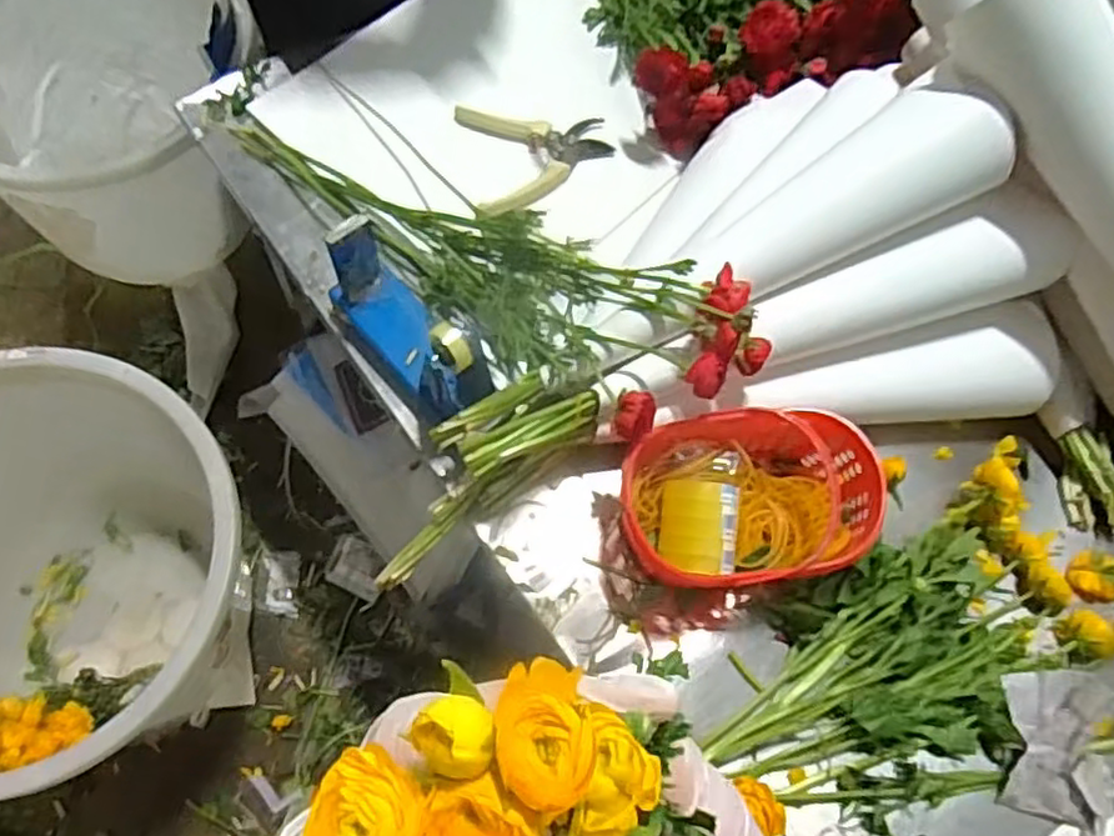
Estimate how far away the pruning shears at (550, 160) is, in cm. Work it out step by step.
Opposite edges: (455, 121), (603, 121)
Physical size across the line of sight ~ 15.3 cm
Apparent size = 603 - 455 = 148 px
Focal length ~ 800 px
Depth = focal length * physical size / apparent size = 800 * 15.3 / 148 = 82.7 cm
